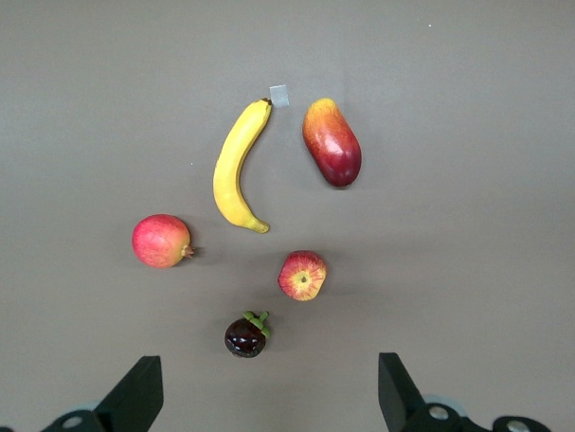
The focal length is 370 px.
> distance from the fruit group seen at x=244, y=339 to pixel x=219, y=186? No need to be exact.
That's roughly 224 millimeters.
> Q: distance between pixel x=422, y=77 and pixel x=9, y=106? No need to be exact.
Close to 605 millimeters.
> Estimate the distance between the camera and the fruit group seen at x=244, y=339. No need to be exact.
Around 530 millimeters.
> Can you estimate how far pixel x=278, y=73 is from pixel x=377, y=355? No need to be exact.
They're about 456 millimeters apart.
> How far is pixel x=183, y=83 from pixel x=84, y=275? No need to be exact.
Just about 338 millimeters.
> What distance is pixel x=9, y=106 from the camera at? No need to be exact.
Pixel x=9, y=106 sits about 556 millimeters away.
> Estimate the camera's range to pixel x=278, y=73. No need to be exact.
Around 525 millimeters.
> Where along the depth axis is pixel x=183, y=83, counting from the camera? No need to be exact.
Estimated at 535 millimeters.
